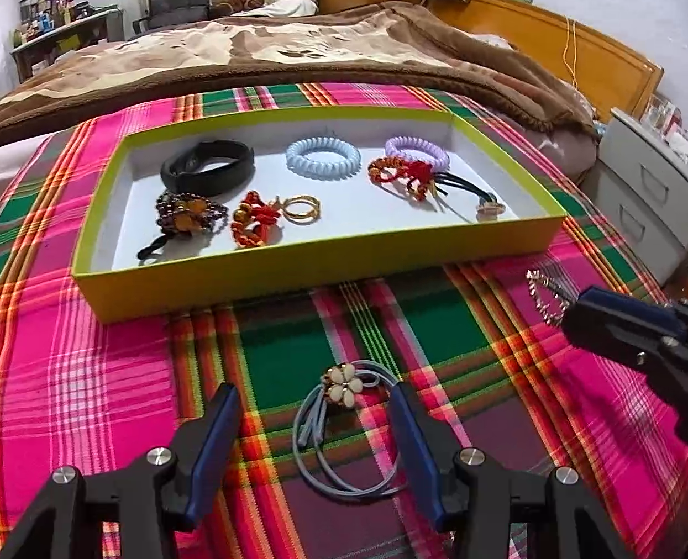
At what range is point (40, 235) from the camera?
0.536 ft

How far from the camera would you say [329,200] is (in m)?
0.207

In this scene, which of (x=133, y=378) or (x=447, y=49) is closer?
(x=133, y=378)

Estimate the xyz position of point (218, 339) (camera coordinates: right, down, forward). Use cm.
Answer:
(-5.4, 2.6, 13.7)

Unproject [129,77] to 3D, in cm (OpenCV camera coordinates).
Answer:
(-46.5, -47.1, 55.4)

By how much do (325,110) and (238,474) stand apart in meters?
0.248

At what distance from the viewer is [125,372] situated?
118 mm

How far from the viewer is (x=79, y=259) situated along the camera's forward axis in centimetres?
11.7

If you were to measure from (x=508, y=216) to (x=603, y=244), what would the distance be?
11.3 centimetres

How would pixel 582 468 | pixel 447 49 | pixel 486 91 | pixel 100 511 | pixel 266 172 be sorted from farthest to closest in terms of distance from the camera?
pixel 447 49 > pixel 486 91 > pixel 266 172 > pixel 582 468 > pixel 100 511

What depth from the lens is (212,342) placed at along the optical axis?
13.5 centimetres

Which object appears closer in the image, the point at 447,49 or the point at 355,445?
the point at 355,445

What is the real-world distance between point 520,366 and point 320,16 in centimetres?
197.5

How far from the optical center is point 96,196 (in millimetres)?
145

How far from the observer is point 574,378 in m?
0.146

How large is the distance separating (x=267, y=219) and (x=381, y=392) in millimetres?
101

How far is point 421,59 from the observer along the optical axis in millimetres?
903

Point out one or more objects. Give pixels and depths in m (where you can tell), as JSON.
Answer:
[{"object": "blue flower hair tie", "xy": [347, 430]}, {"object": "plaid bedspread", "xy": [43, 365], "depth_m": 0.109}, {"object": "hair clip", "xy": [542, 294]}]
